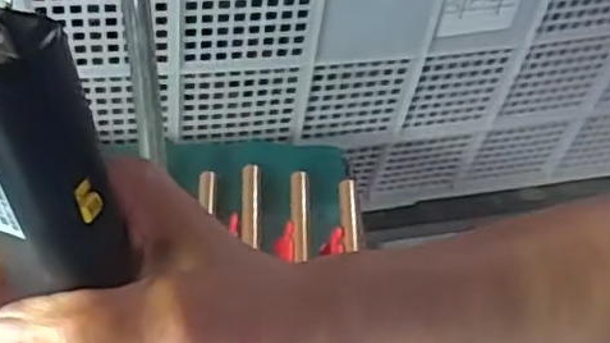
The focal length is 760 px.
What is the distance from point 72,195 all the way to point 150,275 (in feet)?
0.144

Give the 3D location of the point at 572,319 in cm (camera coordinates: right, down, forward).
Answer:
(12.1, 6.8, 35.7)

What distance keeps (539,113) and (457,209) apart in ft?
0.622

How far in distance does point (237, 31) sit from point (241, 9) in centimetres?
2.8

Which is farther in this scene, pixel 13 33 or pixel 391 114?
pixel 391 114

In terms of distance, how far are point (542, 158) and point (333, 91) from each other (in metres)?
0.423

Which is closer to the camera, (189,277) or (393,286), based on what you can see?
(189,277)

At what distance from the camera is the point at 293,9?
0.866m

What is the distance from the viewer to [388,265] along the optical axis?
312 mm

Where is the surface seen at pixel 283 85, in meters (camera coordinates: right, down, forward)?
(-0.028, -0.104, 0.936)

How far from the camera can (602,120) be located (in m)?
1.199

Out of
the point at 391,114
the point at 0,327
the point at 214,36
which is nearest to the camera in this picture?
the point at 0,327

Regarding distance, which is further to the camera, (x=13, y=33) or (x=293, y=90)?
(x=293, y=90)

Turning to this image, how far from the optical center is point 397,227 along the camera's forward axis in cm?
116.0

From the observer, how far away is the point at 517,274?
0.341m

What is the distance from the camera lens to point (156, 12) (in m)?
0.830

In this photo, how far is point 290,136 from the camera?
1008mm

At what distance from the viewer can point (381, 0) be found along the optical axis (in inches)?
34.94

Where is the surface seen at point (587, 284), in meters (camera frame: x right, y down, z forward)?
(0.127, 0.052, 0.355)

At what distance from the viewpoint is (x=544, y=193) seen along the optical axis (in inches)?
49.84

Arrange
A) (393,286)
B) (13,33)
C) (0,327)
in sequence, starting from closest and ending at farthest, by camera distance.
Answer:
(13,33)
(0,327)
(393,286)

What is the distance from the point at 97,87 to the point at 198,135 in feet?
1.502

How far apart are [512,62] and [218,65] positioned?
0.392 meters
